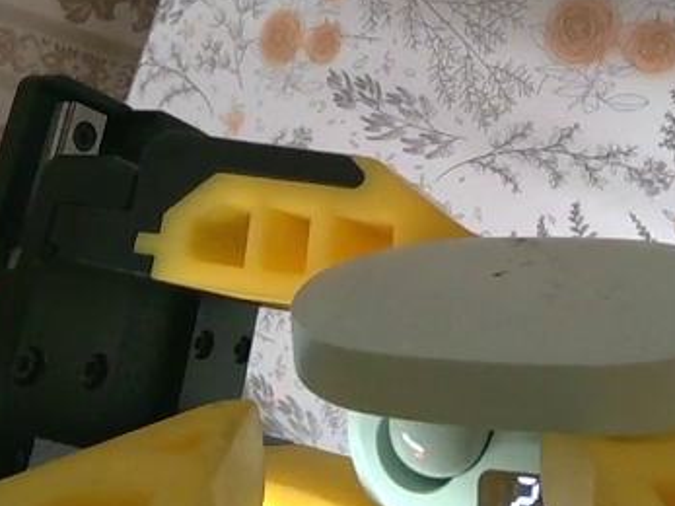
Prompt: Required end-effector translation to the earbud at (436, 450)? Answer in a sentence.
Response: You'd move 0.5 centimetres to the right, 1.4 centimetres down and 1.0 centimetres forward.

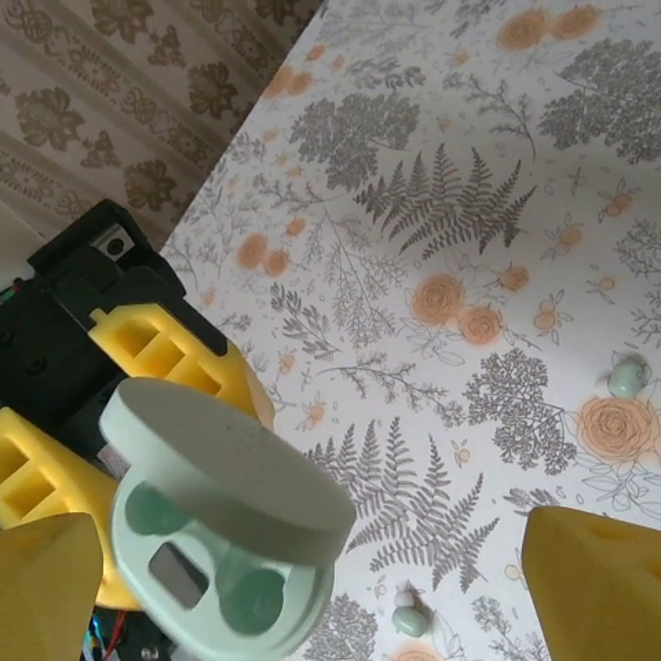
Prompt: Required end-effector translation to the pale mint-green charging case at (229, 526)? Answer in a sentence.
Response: You'd move 1.4 centimetres to the left, 0.4 centimetres up and 0.2 centimetres back.

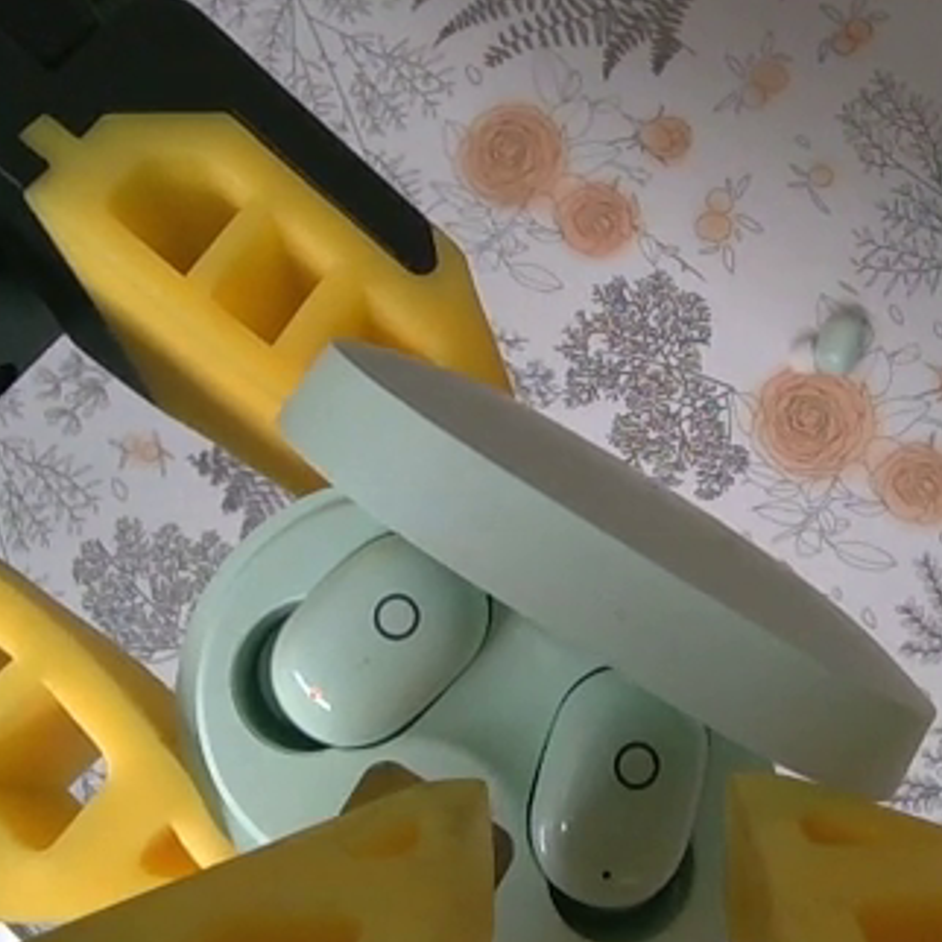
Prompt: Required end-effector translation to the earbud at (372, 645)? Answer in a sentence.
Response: You'd move 2.1 centimetres to the left, 0.9 centimetres up and 1.3 centimetres forward.

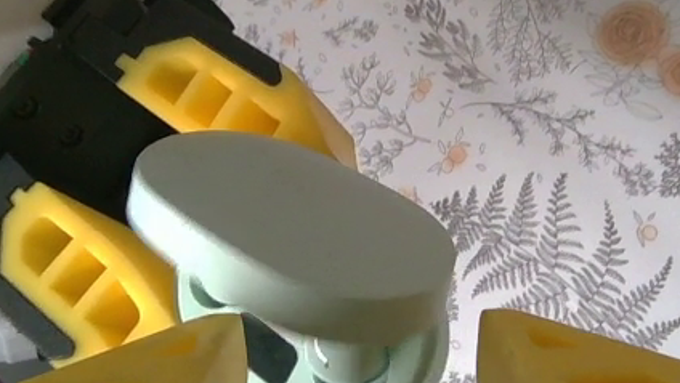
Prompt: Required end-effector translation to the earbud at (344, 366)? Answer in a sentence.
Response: You'd move 0.3 centimetres to the left, 1.0 centimetres down and 0.5 centimetres forward.

